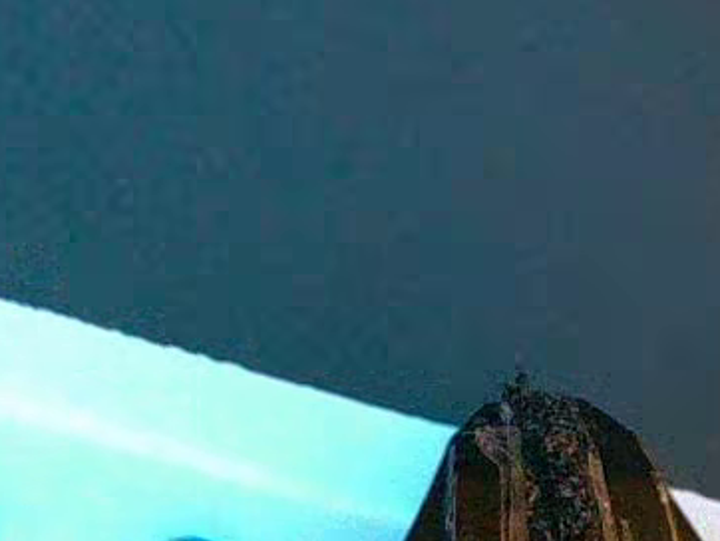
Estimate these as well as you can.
### In three-dimensional space, how far apart are the spot at x=635, y=364 and the spot at x=291, y=303 (metres)?
0.058 meters.

### Measure how far the spot at x=599, y=152 and the spot at x=307, y=402 are from each other. (Unit: metres)
0.065 meters.

### I'd like the distance from the camera to the spot at x=530, y=20. (Unit: metres)
0.141 meters.

### How far does the camera sit from the spot at x=599, y=152 (metres)?
0.136 meters.

